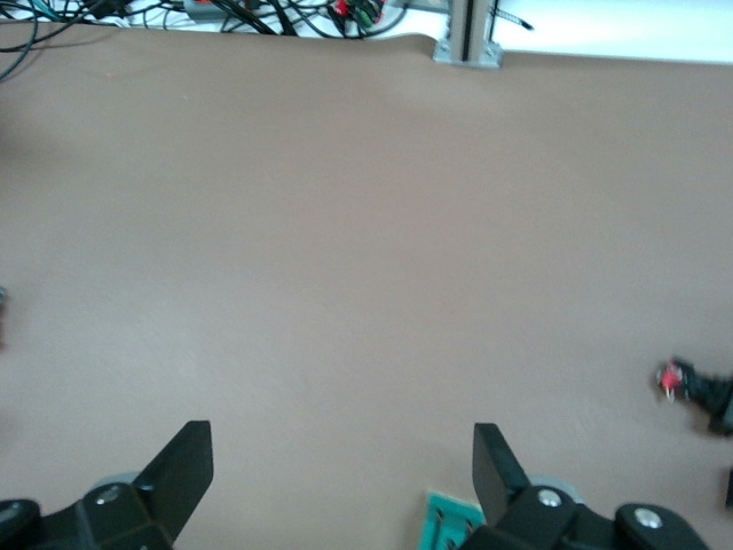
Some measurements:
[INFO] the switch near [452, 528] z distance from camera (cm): 30.8
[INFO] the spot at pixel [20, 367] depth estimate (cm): 45.1
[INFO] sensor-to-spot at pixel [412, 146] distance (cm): 51.3
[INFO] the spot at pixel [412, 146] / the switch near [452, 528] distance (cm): 38.7
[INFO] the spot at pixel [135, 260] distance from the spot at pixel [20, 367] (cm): 15.4
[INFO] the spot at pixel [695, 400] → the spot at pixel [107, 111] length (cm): 74.6
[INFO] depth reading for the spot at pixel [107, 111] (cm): 59.8
